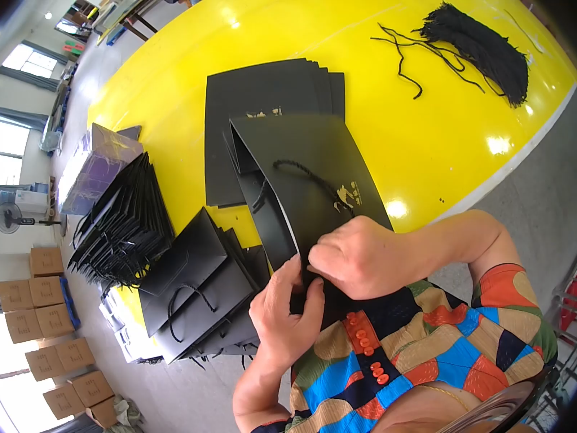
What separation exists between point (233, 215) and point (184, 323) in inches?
9.33

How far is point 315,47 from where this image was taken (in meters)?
0.405

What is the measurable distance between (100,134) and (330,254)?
21.63 inches

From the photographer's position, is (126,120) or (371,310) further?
(126,120)

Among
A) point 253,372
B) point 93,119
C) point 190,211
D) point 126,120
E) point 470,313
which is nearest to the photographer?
point 470,313

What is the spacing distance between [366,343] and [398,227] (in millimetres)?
206

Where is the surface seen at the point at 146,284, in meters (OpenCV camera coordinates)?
(-0.350, 0.165, 0.446)

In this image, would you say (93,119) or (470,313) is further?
(93,119)

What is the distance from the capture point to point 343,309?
0.279 meters

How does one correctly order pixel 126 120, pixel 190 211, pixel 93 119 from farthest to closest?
pixel 93 119, pixel 126 120, pixel 190 211

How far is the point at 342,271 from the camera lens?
0.180 meters

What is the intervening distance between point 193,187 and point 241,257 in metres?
0.197

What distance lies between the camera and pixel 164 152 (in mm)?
483

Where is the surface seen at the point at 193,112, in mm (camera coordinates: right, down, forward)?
(-227, -255, 461)

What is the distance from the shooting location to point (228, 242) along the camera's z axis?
40.5 cm

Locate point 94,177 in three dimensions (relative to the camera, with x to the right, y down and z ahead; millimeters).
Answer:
(-469, -104, 379)

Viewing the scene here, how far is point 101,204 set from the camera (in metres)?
0.312

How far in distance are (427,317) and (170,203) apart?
54.4cm

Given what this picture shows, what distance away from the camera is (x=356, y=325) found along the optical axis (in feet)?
0.830

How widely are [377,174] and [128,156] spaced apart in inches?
22.30

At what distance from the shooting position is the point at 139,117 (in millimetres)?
533

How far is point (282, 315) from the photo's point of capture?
0.614ft
